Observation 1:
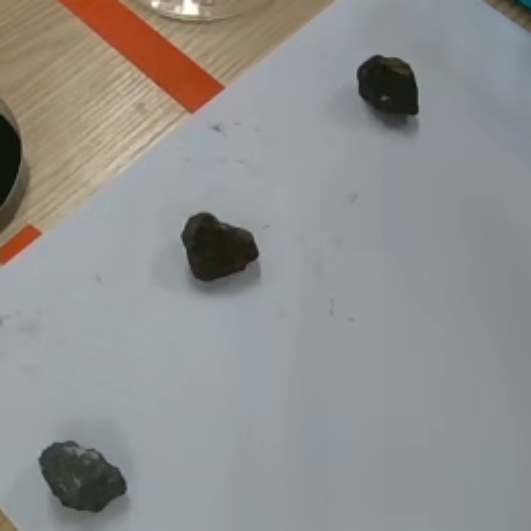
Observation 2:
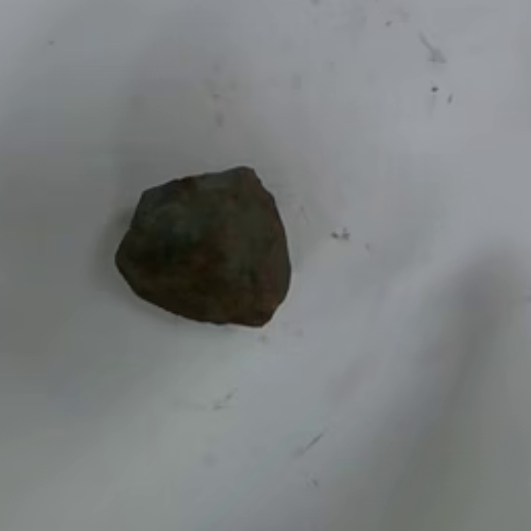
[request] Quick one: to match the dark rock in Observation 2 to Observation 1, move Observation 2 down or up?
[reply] down
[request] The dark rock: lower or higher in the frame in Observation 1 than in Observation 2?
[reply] lower
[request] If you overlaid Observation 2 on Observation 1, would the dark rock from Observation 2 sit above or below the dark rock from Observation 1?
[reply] above
